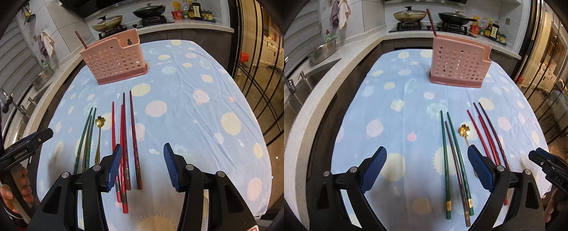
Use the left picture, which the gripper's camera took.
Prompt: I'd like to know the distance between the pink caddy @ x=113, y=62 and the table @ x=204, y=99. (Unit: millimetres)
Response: I get 269 millimetres.

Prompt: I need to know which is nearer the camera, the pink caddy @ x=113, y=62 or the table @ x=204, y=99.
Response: The table sits closer.

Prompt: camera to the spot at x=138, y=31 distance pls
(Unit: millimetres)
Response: Somewhere near 622 millimetres.

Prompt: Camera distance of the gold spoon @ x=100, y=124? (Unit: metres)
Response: Maybe 0.254 metres.

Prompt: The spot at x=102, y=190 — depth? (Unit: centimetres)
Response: I'd say 6.4 centimetres.

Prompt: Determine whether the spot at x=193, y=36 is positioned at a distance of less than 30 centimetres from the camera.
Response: no

